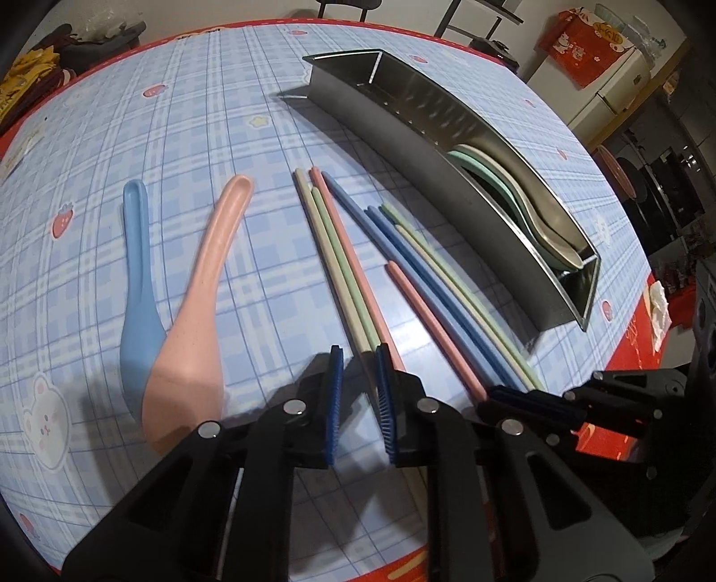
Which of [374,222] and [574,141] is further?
[574,141]

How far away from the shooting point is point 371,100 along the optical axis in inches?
6.03

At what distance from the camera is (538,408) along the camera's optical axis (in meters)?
0.111

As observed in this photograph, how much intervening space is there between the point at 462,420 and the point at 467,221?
5.28 inches

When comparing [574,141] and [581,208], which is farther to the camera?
[574,141]

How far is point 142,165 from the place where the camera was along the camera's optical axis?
0.137 meters

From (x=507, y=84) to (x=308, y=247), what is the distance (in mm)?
565

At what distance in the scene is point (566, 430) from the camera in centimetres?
9.2

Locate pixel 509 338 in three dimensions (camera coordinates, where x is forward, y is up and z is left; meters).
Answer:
(0.163, -0.034, -0.101)

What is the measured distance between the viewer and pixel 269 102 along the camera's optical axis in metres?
0.185

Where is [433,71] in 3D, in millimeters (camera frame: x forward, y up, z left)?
(292, 305, -106)

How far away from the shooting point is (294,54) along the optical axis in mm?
228

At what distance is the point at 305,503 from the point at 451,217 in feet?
0.629

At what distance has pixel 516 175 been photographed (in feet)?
0.631

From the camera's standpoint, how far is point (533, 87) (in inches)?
47.37

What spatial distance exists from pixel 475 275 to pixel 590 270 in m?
0.112

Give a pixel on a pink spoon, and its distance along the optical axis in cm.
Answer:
[197,314], 10.7 cm

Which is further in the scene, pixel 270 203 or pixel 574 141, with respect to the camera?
pixel 574 141

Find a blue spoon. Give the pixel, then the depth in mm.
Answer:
(134,278), 109 mm
